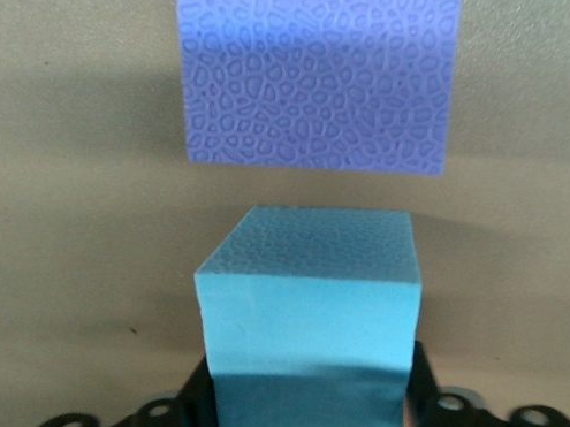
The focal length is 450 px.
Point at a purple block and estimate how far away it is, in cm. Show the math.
Pixel: (319, 31)
Endpoints: (182, 51), (454, 51)
Size in the image = 454 − 182 = 272 px
True size ≈ 5.6 cm
Distance from the camera = focal length × true size / size in the image = 450 × 5.6 / 272 = 9.3 cm
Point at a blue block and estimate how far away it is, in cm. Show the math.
Pixel: (310, 291)
Endpoints: (204, 327), (413, 339)
Size in the image = √((413 − 204)² + (339 − 327)²) = 209 px
True size ≈ 5.9 cm
Distance from the camera = focal length × true size / size in the image = 450 × 5.9 / 209 = 12.7 cm
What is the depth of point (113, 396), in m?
0.207
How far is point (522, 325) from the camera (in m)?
0.178
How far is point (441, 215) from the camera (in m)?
0.167
